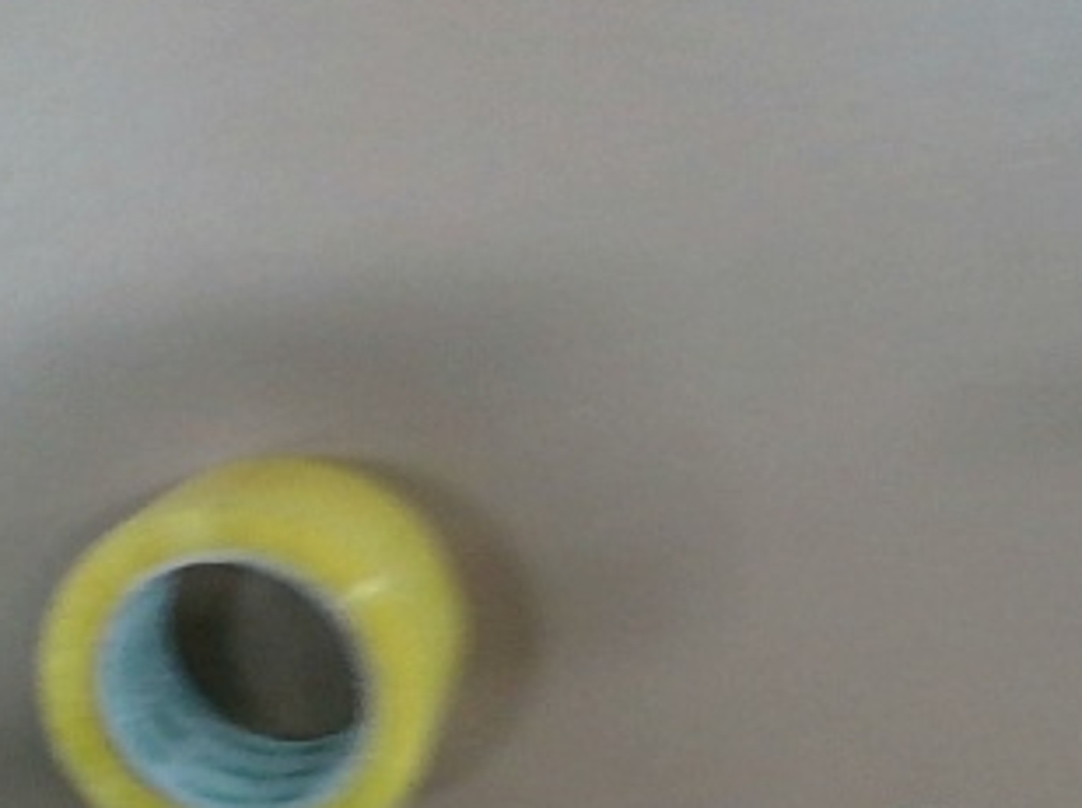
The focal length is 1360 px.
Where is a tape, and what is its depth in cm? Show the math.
Pixel: (229, 795)
Edges: (40, 666), (460, 666)
Size in the image = 460 - 40 = 420 px
True size ≈ 11.5 cm
Distance = focal length · true size / size in the image = 1360 · 11.5 / 420 = 37.2 cm
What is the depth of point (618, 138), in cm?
37.9
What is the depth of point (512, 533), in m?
0.400
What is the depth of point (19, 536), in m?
0.412
